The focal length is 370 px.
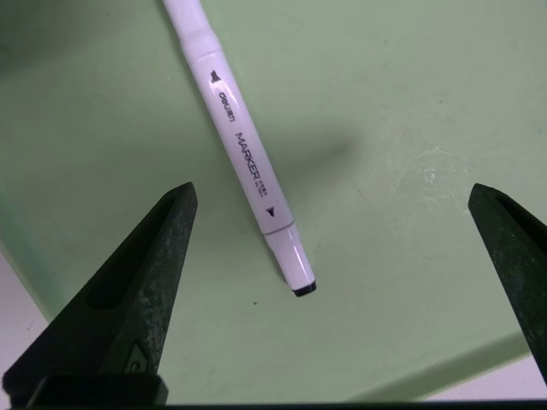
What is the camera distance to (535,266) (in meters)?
0.082

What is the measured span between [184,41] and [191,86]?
2.1 cm

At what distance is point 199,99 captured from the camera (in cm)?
17.0

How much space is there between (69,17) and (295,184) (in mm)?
120

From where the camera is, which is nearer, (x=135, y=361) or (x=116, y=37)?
(x=135, y=361)

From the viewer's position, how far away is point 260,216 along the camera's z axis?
168 mm

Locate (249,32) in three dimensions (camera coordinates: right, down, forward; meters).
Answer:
(-0.010, -0.076, 0.165)

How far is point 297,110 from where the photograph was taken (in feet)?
0.566

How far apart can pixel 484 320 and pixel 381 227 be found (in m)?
0.087

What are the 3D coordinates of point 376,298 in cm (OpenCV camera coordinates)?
(5.6, 5.1, 19.5)

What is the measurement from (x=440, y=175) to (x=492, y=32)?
7.1cm

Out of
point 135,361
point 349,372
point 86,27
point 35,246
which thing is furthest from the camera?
point 349,372

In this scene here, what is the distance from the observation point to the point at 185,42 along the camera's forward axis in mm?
152

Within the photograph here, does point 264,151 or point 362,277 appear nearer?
point 264,151

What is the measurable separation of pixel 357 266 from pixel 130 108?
0.438 feet

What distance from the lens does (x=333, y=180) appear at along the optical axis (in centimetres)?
18.0

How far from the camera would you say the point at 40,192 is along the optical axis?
17.8cm

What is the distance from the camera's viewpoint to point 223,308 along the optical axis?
0.194m

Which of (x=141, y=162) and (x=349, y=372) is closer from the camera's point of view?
(x=141, y=162)

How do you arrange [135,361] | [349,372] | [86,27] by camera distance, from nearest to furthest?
[135,361], [86,27], [349,372]

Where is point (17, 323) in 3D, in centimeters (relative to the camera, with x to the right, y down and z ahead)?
(-12.9, 6.0, 19.6)

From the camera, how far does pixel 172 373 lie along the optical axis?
0.202 metres

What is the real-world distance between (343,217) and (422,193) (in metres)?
0.043
